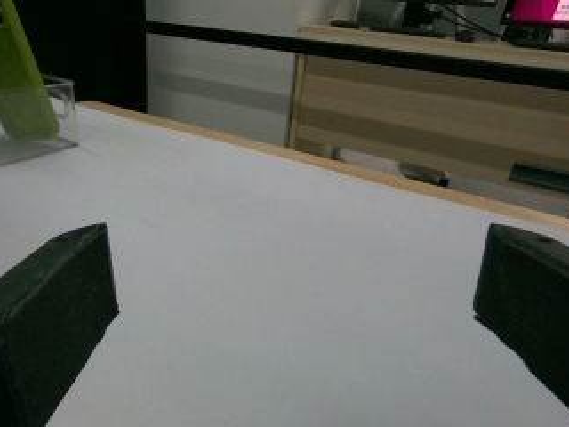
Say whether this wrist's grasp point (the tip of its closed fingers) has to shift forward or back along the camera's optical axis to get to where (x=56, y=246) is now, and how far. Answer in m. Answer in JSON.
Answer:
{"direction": "back", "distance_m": 0.038}

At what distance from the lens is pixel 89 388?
0.174 metres

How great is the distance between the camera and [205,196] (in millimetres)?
363

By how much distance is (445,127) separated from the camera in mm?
1350

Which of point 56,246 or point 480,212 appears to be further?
point 480,212

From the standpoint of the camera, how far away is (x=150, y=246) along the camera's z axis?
0.919 feet

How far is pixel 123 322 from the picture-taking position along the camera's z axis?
212mm

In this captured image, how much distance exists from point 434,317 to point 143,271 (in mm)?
190

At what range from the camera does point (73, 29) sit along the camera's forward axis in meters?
1.383

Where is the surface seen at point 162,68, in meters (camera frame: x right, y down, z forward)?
(-0.550, -0.655, 1.708)

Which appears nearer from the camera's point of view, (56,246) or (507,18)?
(56,246)

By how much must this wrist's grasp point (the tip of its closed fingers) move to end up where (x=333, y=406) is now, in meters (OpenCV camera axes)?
(0.021, 0.084, 0.070)

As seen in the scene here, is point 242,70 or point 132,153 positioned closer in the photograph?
point 132,153

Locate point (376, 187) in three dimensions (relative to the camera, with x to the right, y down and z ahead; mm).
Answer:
(97, -28, 421)

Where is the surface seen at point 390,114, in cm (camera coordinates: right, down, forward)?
(37.8, -35.4, 141.2)

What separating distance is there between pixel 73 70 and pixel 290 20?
851 mm

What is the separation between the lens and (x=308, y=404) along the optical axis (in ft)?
0.595

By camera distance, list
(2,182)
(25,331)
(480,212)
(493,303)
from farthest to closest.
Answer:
(480,212) > (2,182) > (493,303) > (25,331)

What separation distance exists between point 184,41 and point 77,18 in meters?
0.416

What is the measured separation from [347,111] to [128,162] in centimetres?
118.0

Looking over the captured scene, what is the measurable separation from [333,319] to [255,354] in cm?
5.6

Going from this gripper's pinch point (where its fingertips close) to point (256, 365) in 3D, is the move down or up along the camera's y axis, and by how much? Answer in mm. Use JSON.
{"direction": "down", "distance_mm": 72}

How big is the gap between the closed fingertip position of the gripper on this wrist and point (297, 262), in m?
0.173

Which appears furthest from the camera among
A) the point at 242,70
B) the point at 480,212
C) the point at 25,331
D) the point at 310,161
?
the point at 242,70

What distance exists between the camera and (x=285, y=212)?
1.149 feet

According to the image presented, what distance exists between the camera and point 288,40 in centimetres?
113.7

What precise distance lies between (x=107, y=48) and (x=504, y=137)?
1451 mm
